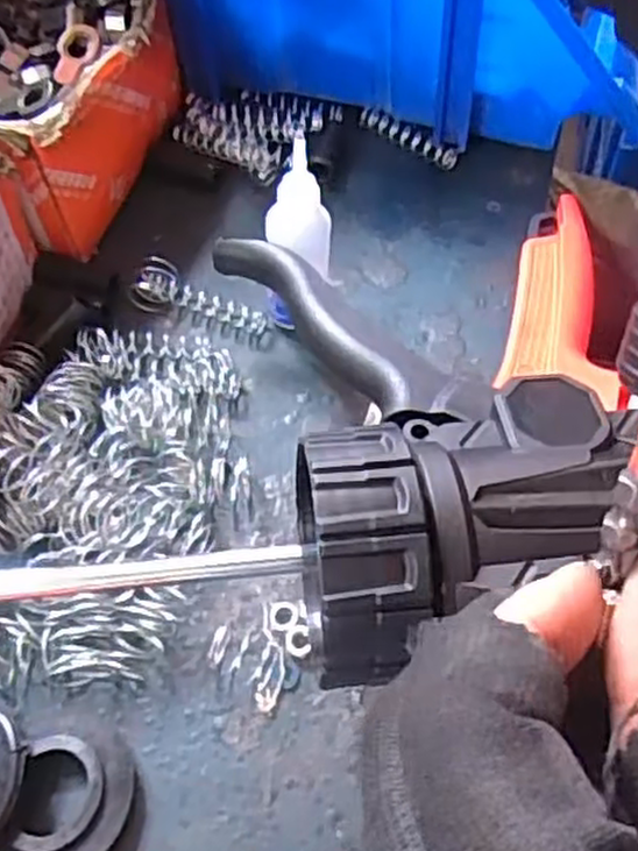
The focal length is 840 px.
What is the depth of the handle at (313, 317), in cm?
30.8
